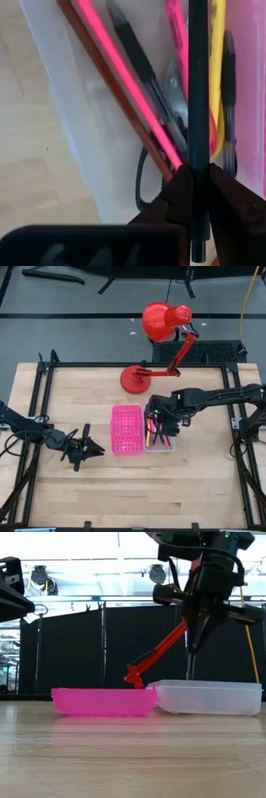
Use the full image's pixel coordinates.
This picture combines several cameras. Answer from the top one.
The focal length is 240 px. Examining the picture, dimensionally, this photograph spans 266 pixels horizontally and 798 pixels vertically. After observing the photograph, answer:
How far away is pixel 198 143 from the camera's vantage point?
0.318ft

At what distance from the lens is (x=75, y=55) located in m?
0.166

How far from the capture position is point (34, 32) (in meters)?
0.159

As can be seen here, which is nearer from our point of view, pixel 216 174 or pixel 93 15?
pixel 216 174

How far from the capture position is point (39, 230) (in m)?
0.038

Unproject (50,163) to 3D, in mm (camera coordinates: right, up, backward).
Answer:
(-61, -23, -197)

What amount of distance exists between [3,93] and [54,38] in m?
0.050

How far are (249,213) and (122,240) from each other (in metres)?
0.040

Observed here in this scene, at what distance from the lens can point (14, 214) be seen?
0.214 metres

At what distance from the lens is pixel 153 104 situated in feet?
0.580

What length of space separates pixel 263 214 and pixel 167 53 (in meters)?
0.135

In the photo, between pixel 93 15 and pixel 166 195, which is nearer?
pixel 166 195

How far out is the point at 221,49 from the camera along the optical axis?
0.158 m

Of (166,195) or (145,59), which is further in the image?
(145,59)

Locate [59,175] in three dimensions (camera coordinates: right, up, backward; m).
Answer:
(-0.056, -0.034, -0.202)

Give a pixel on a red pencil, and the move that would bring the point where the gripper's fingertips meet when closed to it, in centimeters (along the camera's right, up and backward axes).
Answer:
(111,81), offset (-4.3, 5.3, -6.0)

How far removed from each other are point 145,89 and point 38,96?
0.073m

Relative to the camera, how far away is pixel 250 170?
0.203 m

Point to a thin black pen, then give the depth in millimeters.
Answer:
(197,88), 98 millimeters
